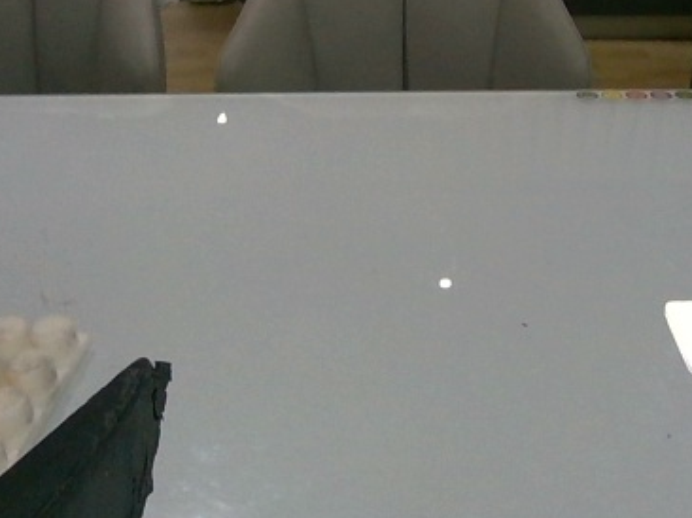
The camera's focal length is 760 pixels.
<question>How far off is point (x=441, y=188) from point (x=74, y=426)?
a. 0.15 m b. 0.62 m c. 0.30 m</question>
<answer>b</answer>
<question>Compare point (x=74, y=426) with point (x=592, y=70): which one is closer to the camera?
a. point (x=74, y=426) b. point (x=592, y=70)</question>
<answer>a</answer>
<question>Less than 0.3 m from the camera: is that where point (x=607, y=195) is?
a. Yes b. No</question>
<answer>b</answer>
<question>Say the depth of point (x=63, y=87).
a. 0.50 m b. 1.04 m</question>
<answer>b</answer>
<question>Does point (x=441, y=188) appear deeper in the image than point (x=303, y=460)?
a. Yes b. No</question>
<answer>a</answer>
